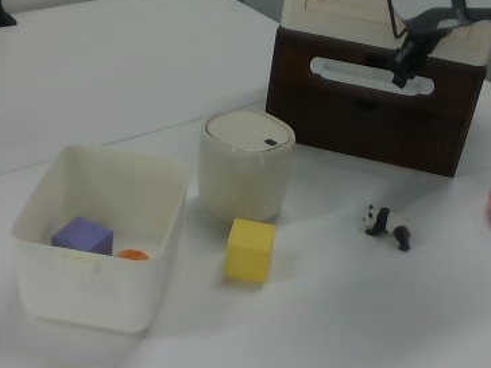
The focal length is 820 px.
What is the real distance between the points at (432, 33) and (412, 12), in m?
0.195
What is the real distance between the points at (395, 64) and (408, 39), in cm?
4.2
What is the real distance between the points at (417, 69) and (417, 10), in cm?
32.6
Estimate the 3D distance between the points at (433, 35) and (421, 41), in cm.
2.3
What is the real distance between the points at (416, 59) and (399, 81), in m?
0.059
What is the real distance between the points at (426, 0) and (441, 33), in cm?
22.2
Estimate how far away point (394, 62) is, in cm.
122.3
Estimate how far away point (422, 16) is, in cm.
98.6
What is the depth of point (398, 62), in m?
1.212
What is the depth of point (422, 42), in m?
1.208
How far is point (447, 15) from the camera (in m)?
0.945
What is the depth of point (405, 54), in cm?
120.5
